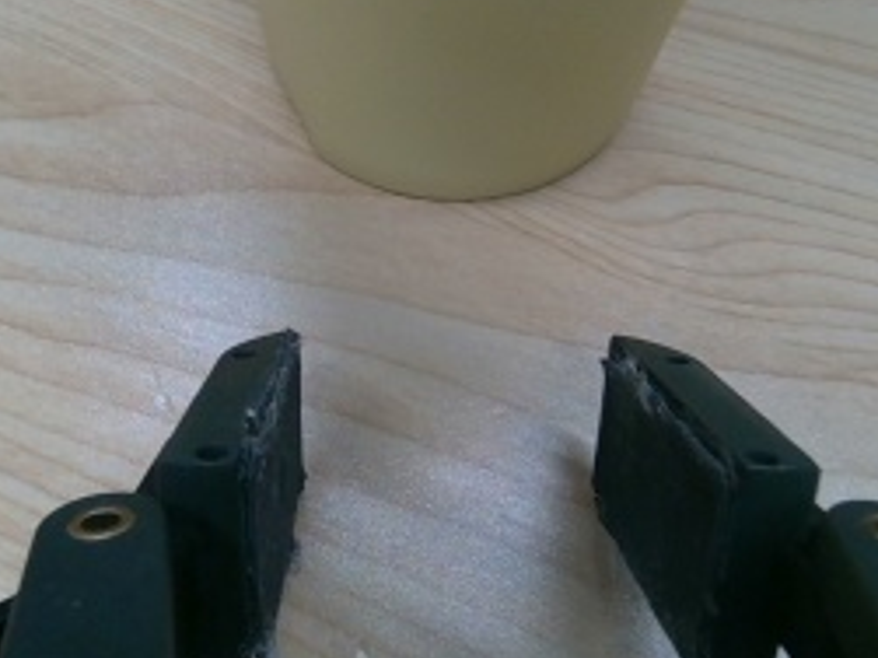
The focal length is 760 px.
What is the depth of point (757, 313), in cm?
12.4
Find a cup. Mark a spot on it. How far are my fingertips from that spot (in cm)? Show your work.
Where the fingertips would meet: pixel (450, 415), depth ~ 11.2 cm
Cup: pixel (459, 61), depth ~ 10.6 cm
Forward = object depth - fingertip depth = 10.6 - 11.2 = -0.6 cm
Right of the fingertips ~ 0.1 cm
Down from the fingertips ~ -5.0 cm
Straight-line distance = sqrt(forward**2 + right**2 + down**2) = sqrt((-0.6)**2 + 0.1**2 + (-5.0)**2) = 5.0 cm
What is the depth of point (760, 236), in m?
0.132
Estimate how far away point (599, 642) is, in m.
0.099
